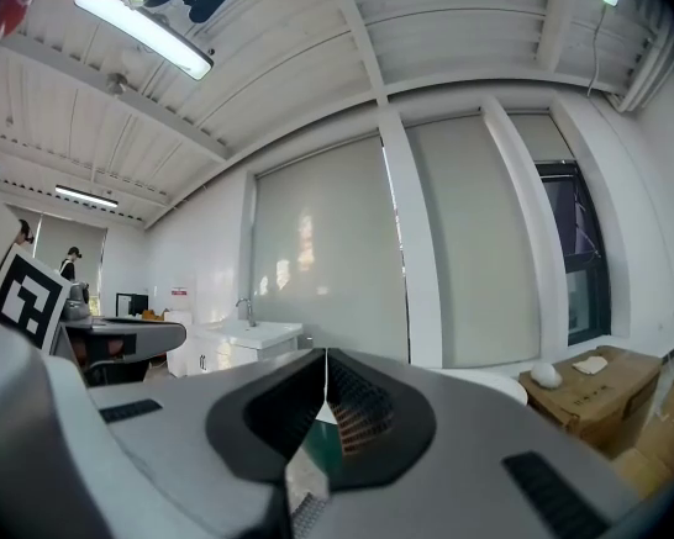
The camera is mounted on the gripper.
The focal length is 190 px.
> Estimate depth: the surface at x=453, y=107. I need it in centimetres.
121.8 centimetres
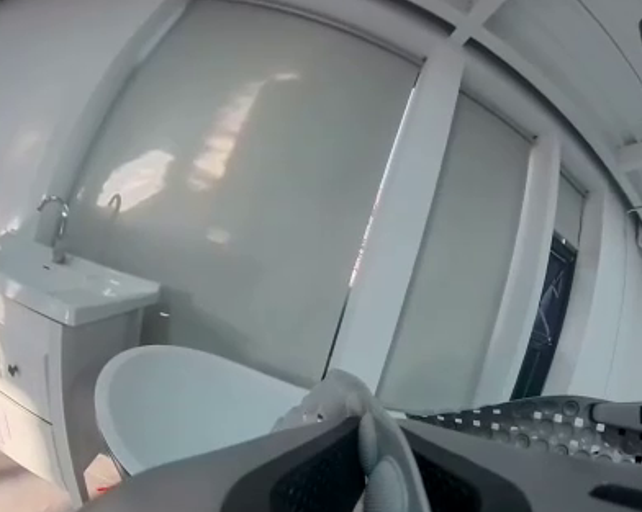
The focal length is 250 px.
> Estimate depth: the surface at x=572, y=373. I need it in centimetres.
118.8 centimetres
